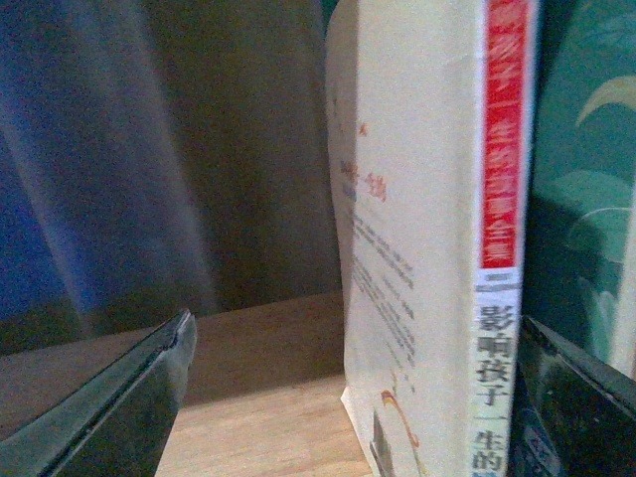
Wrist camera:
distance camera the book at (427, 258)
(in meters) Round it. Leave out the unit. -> 0.09
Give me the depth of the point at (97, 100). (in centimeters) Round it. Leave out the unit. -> 38
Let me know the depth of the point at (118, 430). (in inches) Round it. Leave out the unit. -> 3
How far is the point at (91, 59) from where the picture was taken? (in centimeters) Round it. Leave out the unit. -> 36
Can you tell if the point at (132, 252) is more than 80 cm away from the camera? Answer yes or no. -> No
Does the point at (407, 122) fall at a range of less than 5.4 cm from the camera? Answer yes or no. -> No
